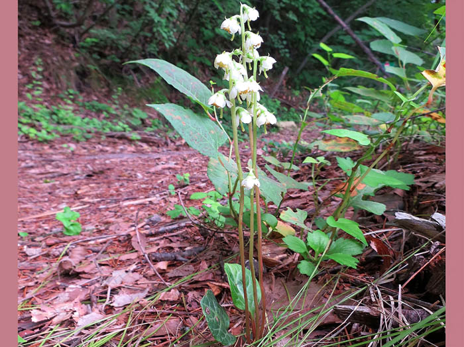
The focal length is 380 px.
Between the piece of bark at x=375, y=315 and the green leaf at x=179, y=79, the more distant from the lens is the green leaf.
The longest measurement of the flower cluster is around 11 centimeters.
